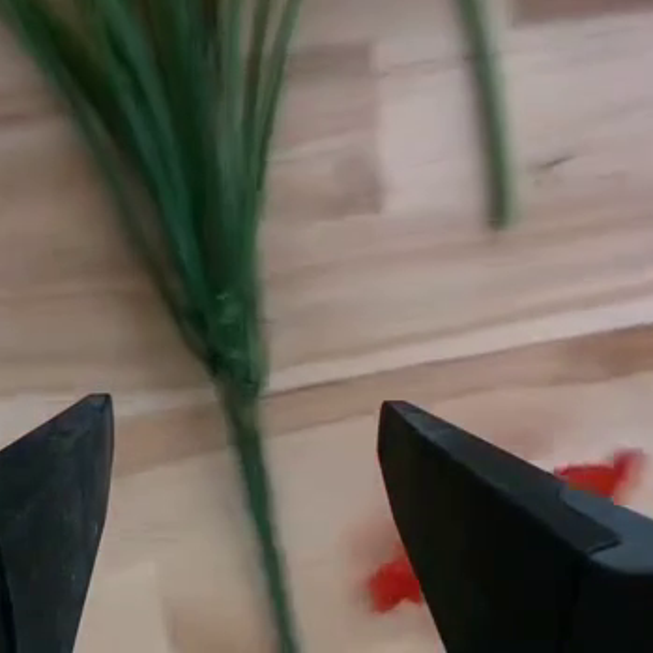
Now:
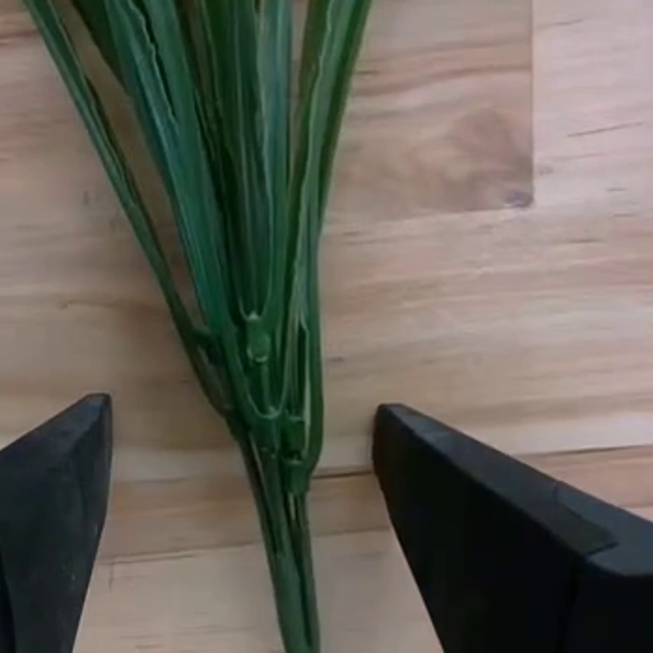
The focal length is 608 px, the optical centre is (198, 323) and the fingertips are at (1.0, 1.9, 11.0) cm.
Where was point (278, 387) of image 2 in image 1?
[242, 338]
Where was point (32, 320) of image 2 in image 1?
[62, 309]
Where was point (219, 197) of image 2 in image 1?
[195, 222]
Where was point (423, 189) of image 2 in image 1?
[317, 205]
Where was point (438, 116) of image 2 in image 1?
[324, 160]
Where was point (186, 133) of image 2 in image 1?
[177, 186]
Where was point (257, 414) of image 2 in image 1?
[222, 357]
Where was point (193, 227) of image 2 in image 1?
[183, 244]
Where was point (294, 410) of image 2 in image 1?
[245, 352]
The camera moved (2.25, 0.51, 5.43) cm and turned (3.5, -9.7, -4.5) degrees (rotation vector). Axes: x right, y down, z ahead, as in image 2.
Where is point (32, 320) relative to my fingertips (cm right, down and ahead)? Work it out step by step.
Same point in image 1: (62, 309)
Lens distortion: small
Without the rotation = (62, 309) rotated by (-3.5, 9.7, 4.5) degrees = (167, 340)
Disparity in x = 167 − 32 = 135 px
Pixels from centre = 167 − 198 = -31 px
Depth = (focal length × move right − pixels from centre × move ahead) / disparity = (608 × 2.25 − (-31) × 5.43) / 135 = (1368 − (-168.33)) / 135 = 1536.33 / 135 = 11.4 cm
Right of the camera = (x − centre x) × depth / focal length = (32 − 198) × 11.4 / 608 = -3.1 cm
Down from the camera = (y − centre y) × depth / focal length = (320 − 323) × 11.4 / 608 = -0.1 cm
Offset = (right, down, depth) − fingertips = (-3.1, -0.1, 11.4) − (1.0, 1.9, 11.0) = (-4.1, -2.0, 0.4) cm
Between the fingers? maybe
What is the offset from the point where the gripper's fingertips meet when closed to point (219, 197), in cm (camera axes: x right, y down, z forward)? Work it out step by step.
Same point in image 1: (195, 222)
Lens distortion: small
Without the rotation = (195, 222) rotated by (-3.5, 9.7, 4.5) degrees = (305, 263)
Disparity in x = 305 − 219 = 86 px
Pixels from centre = 305 − 198 = 107 px
Depth = (focal length × move right − pixels from centre × move ahead) / disparity = (608 × 2.25 − 107 × 5.43) / 86 = (1368 − 581.01) / 86 = 786.99 / 86 = 9.2 cm
Right of the camera = (x − centre x) × depth / focal length = (219 − 198) × 9.2 / 608 = 0.3 cm
Down from the camera = (y − centre y) × depth / focal length = (197 − 323) × 9.2 / 608 = -1.9 cm
Offset = (right, down, depth) − fingertips = (0.3, -1.9, 9.2) − (1.0, 1.9, 11.0) = (-0.7, -3.8, -1.8) cm
Between the fingers? no
